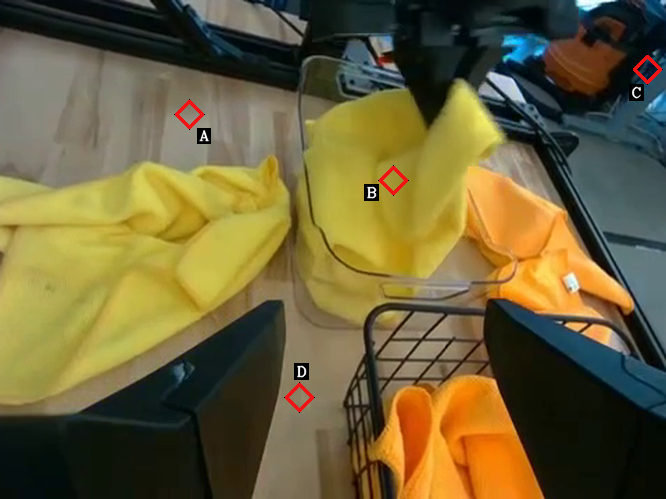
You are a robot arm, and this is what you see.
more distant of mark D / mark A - mark A
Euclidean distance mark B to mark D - 7 inches
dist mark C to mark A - 123 inches
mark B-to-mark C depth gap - 91 inches
